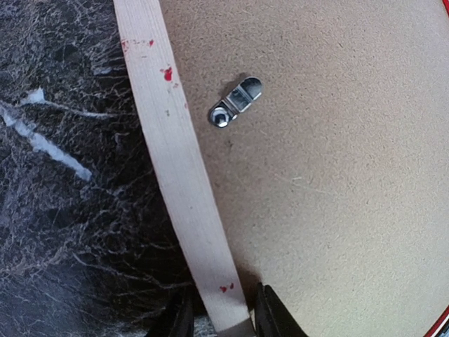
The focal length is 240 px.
small metal turn clip position in the image ... x=235, y=102
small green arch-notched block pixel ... not in the image
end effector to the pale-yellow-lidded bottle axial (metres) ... not in frame
